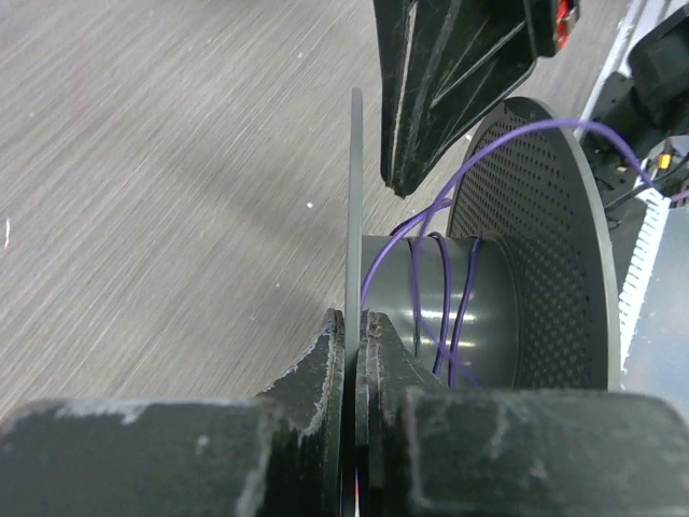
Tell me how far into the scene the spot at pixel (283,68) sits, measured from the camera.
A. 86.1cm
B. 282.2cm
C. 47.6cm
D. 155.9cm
C
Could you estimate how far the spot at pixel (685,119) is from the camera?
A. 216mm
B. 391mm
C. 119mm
B
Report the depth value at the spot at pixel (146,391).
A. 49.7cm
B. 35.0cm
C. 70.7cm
B
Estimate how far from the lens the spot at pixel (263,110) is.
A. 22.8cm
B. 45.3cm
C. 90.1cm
B
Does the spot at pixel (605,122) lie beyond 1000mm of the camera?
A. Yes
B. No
B
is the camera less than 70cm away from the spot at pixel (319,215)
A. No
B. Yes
B
